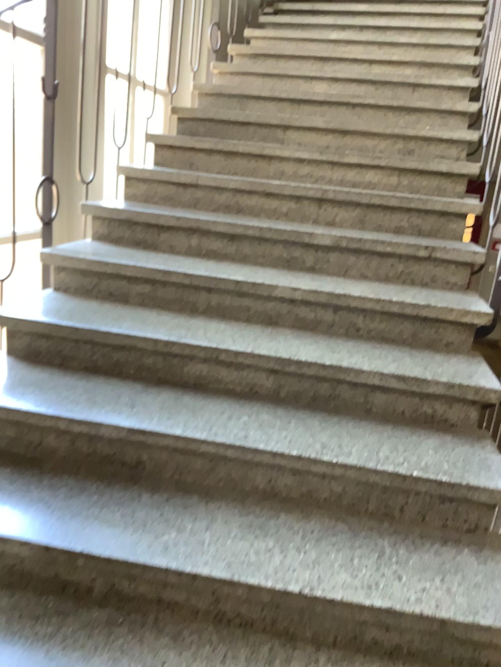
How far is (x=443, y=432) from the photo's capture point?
5.45ft

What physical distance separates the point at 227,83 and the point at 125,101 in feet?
3.14

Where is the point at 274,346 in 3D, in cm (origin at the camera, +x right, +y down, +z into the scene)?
(8, 7, 181)

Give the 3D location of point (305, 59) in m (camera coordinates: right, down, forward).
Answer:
(0.37, -1.76, 3.72)

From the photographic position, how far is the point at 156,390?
1786 millimetres

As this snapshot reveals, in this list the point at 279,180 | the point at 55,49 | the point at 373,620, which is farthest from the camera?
the point at 279,180

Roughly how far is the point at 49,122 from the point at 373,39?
279cm

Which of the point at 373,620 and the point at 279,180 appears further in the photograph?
the point at 279,180

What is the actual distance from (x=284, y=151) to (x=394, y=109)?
819 millimetres

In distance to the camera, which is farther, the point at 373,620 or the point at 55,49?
the point at 55,49

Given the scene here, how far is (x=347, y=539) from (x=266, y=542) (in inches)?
8.0

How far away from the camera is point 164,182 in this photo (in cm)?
261

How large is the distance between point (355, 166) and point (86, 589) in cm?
218

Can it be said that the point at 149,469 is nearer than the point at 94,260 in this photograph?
Yes

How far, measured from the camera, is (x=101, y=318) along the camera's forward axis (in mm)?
2029

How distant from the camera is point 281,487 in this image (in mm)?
1495

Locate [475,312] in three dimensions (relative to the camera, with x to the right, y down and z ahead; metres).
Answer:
(0.77, -0.05, 1.92)

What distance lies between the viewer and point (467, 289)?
83.7 inches

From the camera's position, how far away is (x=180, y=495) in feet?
4.94

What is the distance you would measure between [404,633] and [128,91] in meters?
2.54

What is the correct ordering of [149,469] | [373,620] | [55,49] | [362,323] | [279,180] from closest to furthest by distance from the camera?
[373,620], [149,469], [362,323], [55,49], [279,180]

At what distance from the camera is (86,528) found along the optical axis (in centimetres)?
134

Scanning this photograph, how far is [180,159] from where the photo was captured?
2920mm
